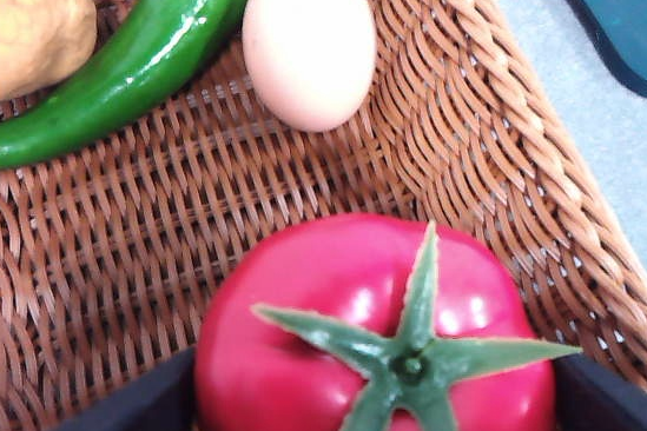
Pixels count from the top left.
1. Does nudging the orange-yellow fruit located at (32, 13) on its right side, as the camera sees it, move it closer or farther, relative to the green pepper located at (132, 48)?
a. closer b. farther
b
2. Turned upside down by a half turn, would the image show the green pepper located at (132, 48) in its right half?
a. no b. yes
b
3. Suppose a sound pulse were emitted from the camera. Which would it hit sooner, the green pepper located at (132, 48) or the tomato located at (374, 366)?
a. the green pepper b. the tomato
b
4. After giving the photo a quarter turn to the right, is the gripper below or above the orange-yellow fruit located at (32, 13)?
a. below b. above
a
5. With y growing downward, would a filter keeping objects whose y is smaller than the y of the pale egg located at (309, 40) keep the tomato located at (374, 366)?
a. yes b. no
b
